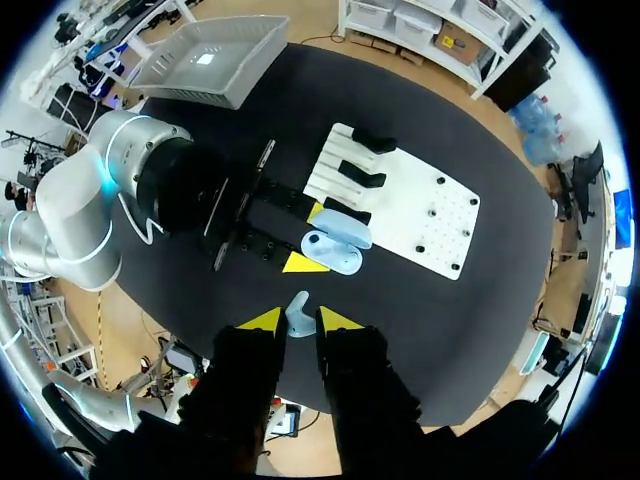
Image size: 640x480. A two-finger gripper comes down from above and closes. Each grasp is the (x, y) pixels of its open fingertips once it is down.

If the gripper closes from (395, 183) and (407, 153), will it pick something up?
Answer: No

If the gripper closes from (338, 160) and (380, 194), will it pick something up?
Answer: Yes

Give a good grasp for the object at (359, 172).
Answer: [[354, 190], [364, 165]]

